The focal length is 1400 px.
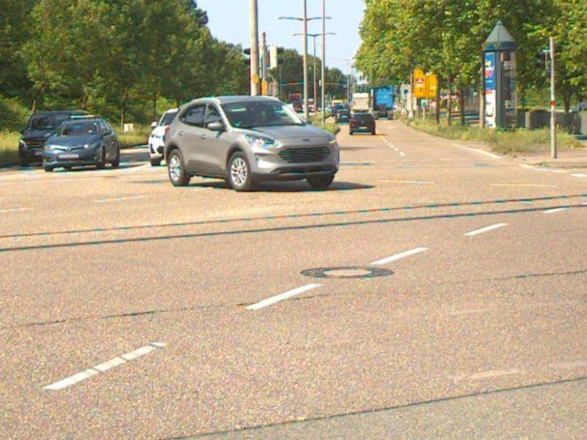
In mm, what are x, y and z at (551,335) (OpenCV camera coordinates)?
(1701, 722, 9359)

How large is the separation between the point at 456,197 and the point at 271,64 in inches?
622

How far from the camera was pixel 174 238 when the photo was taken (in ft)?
54.3

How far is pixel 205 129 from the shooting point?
25755 millimetres

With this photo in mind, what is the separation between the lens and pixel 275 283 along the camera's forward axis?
1218cm

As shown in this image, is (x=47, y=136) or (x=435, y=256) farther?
(x=47, y=136)

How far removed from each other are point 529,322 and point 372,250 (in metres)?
4.93

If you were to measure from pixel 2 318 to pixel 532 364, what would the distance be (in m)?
4.21

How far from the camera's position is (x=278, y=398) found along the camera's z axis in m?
7.70

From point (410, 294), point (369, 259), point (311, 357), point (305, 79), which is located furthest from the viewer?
point (305, 79)

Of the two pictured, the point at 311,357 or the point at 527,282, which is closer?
the point at 311,357

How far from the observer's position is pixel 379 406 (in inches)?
289

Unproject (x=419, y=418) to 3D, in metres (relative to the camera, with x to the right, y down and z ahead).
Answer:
(0.63, 0.94, 7.05)

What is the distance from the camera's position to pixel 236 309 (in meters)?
10.8

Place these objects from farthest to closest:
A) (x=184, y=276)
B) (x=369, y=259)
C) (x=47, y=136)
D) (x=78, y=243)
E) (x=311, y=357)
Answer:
1. (x=47, y=136)
2. (x=78, y=243)
3. (x=369, y=259)
4. (x=184, y=276)
5. (x=311, y=357)

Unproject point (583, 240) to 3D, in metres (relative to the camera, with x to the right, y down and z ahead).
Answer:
(3.14, 0.21, 15.33)

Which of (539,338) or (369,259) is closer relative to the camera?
(539,338)

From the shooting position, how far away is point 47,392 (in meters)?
7.80

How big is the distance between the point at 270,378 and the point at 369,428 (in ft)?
4.18

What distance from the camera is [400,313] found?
10404mm

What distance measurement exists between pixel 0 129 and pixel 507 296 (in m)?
63.8

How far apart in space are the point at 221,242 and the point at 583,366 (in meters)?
7.97

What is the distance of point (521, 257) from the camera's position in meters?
13.9
